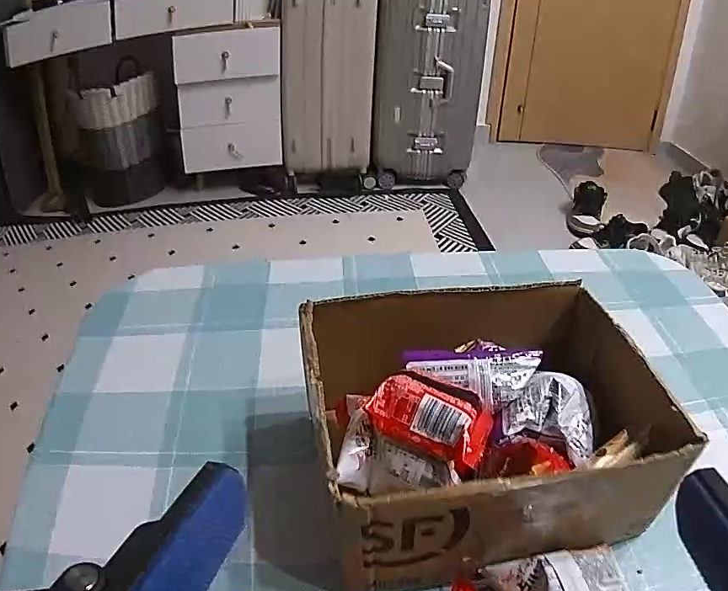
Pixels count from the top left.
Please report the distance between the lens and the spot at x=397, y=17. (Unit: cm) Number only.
143.2
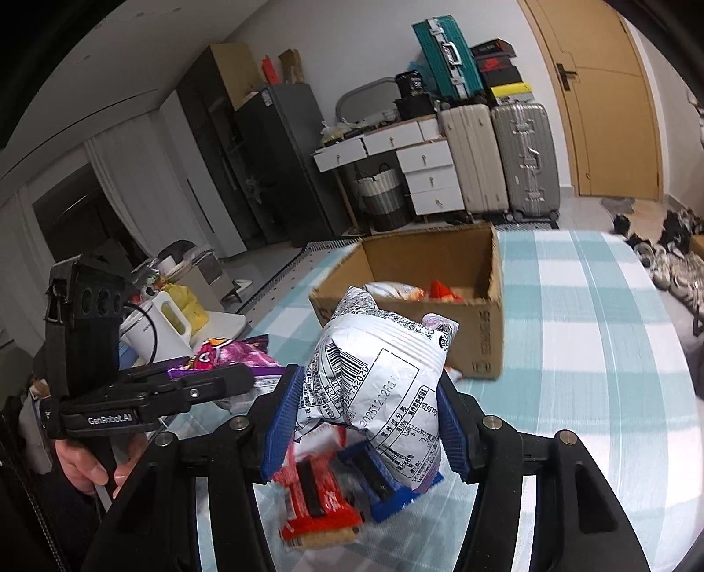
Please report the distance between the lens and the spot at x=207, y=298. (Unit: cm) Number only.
122.9
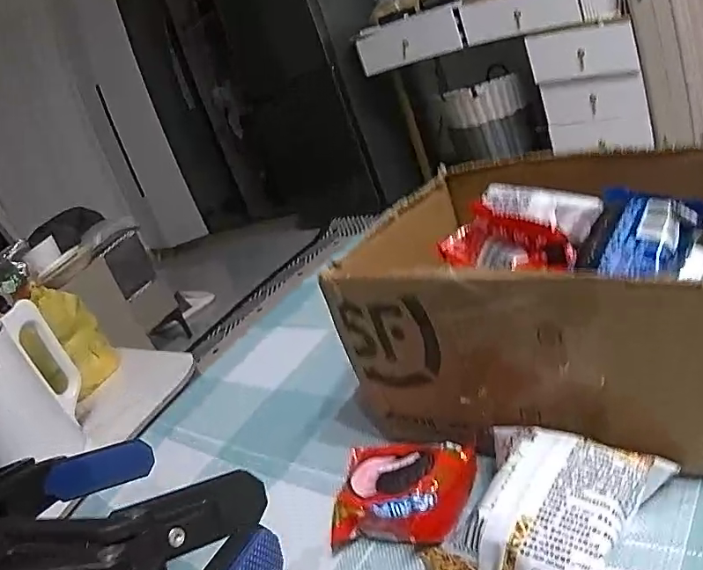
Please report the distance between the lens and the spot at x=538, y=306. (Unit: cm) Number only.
18.6
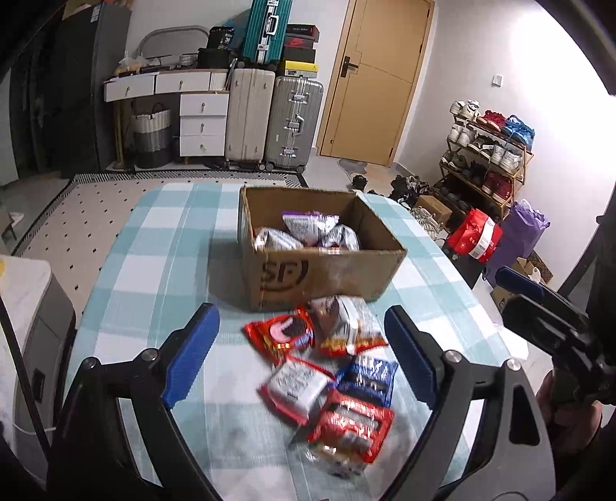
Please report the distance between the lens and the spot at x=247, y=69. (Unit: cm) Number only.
123.8
